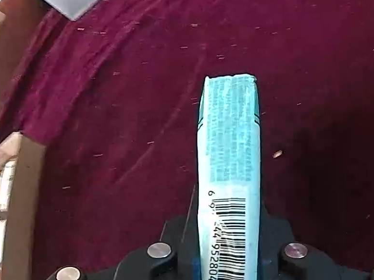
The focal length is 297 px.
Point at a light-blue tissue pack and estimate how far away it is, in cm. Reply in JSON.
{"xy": [230, 169], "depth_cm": 8.3}
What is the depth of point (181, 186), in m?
0.168
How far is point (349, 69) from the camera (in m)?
0.141
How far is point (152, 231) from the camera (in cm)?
16.5
